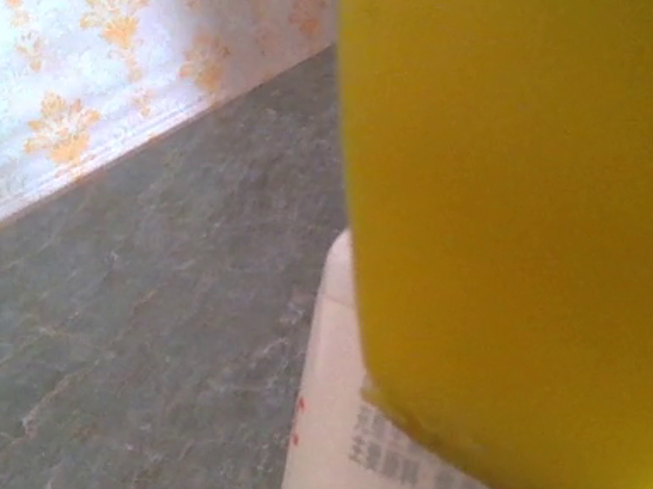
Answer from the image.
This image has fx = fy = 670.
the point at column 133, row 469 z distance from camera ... 30 cm
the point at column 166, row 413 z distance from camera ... 32 cm
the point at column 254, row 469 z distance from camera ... 29 cm
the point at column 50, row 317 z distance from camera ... 38 cm
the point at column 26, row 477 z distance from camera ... 30 cm
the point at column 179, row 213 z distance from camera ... 46 cm
